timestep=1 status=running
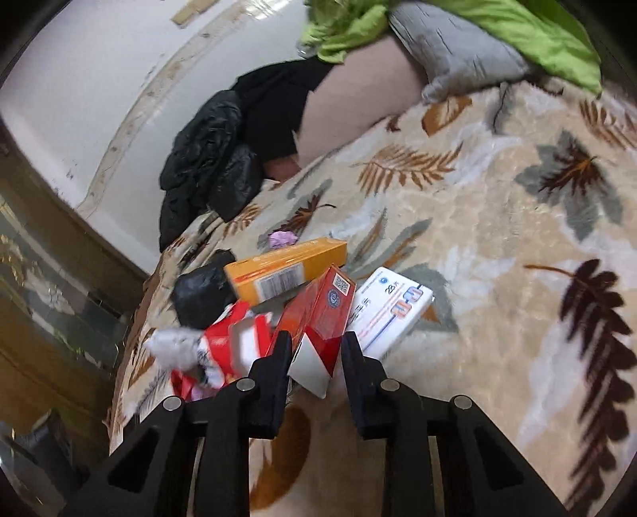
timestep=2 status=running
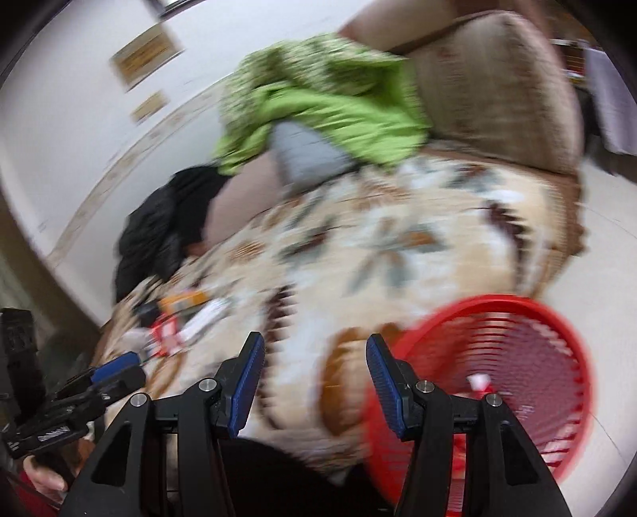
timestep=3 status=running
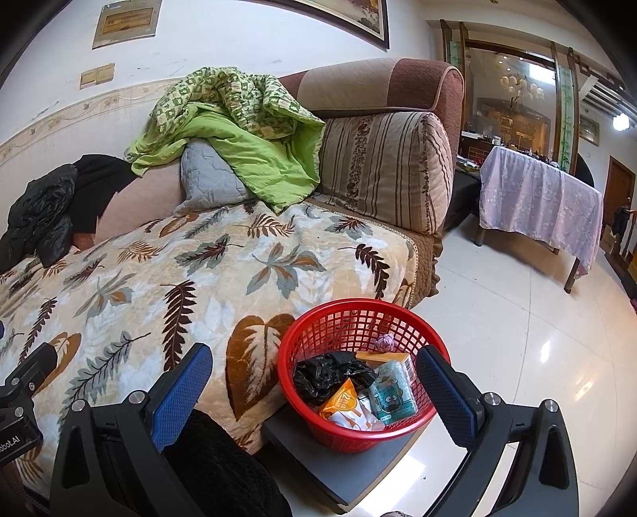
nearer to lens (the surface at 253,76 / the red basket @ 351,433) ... The red basket @ 351,433.
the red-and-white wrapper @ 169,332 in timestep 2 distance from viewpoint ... 41.3 cm.
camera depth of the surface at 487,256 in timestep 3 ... 140.8 cm.
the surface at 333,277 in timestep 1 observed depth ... 15.0 cm.
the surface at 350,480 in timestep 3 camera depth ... 27.0 cm.
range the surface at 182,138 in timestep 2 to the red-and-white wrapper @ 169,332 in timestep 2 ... 92.3 cm.
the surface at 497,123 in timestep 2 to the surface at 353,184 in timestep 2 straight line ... 39.5 cm.
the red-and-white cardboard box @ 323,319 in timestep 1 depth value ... 13.0 cm.
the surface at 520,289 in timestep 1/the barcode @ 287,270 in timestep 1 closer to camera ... The surface at 520,289 in timestep 1.
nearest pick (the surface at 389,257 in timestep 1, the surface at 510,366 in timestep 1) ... The surface at 510,366 in timestep 1.
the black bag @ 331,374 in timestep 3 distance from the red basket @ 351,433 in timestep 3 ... 9.6 cm.
